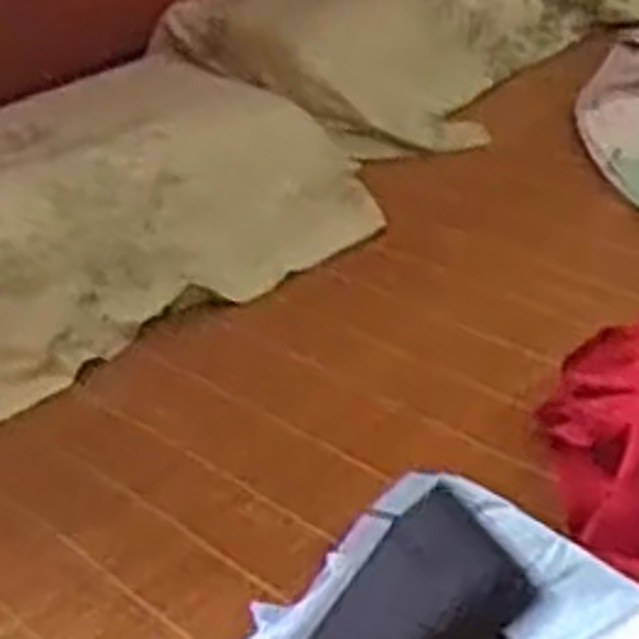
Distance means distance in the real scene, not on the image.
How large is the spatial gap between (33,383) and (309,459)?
0.743 feet

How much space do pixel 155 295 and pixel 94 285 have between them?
51 millimetres

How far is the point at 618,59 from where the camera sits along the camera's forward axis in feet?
4.576

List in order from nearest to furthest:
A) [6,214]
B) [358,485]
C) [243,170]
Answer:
[358,485] < [6,214] < [243,170]

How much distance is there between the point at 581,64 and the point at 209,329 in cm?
55.8

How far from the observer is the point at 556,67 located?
1.411m

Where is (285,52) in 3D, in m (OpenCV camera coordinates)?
(-0.035, -0.271, 1.401)

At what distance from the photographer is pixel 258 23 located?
4.792ft

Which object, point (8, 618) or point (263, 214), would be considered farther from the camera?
point (263, 214)

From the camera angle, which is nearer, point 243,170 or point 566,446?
point 566,446

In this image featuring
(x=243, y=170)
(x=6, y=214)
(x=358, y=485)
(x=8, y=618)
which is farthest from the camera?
(x=243, y=170)

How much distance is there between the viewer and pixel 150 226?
1112 mm

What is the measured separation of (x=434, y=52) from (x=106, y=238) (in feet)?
1.598

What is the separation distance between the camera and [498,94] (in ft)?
4.433

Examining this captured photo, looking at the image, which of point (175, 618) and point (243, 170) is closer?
point (175, 618)

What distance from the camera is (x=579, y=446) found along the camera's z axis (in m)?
0.796

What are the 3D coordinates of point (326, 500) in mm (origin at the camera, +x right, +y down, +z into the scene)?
(5, 119, 907)

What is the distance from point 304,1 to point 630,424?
835 millimetres

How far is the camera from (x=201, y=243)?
1.154 meters

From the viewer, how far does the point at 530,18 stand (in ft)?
4.786

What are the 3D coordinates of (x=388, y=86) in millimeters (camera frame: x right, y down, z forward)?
(69, -233, 1386)

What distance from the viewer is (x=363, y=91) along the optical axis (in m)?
1.376

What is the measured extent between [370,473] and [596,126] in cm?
51.7
